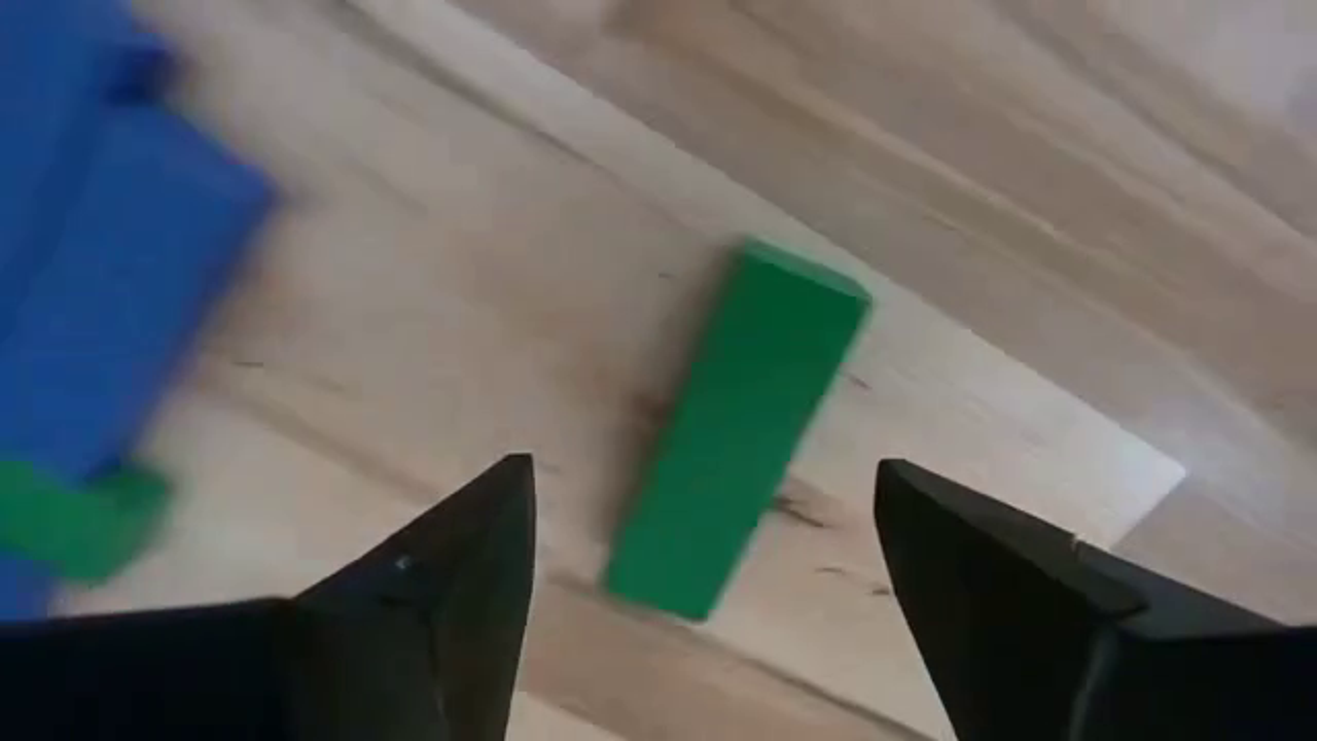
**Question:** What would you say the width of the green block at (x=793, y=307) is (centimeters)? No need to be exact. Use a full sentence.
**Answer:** The green block at (x=793, y=307) is roughly 2 cm across.

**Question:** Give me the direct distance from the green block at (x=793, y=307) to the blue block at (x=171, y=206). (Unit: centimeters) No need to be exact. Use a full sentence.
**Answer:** Taking depth into account, the green block at (x=793, y=307) and the blue block at (x=171, y=206) are 11 cm apart.

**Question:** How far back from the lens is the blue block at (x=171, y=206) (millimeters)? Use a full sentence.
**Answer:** Measured from the camera, the blue block at (x=171, y=206) is 113 mm away.

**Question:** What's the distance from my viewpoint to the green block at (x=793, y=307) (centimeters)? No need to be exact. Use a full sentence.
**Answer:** From the lens, the green block at (x=793, y=307) is about 11 cm away.

